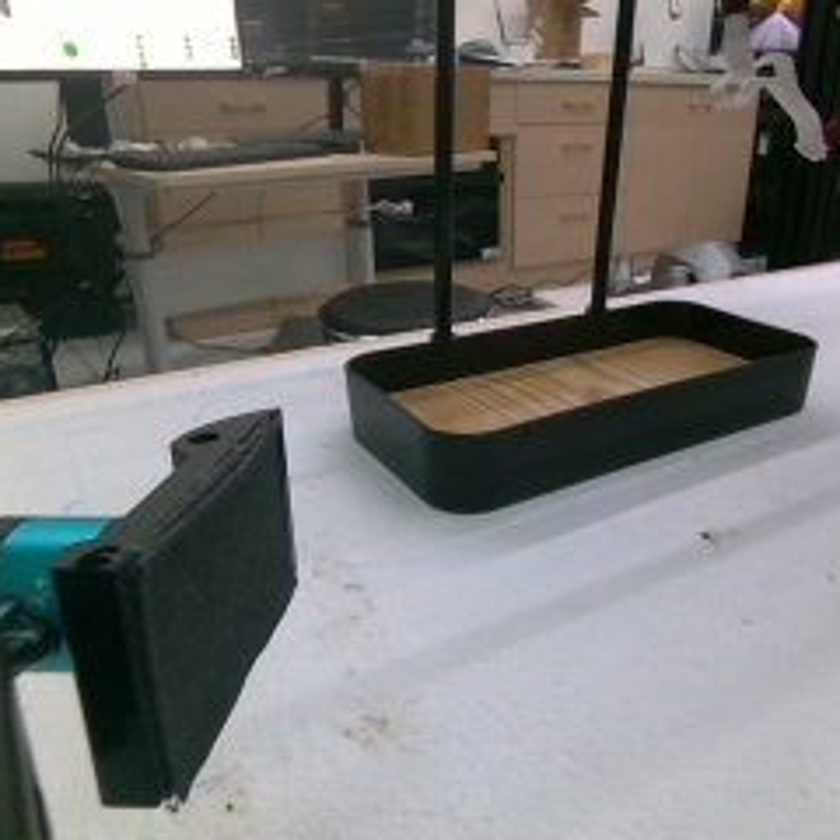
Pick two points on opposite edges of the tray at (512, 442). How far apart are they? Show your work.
Actual size ≈ 19.7 cm
Opposite edges: (362, 442), (810, 363)
Apparent size = √((810 − 362)² + (442 − 363)²) = 455 px
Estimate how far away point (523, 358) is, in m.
0.370
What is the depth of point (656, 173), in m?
3.191
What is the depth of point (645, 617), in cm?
21.2
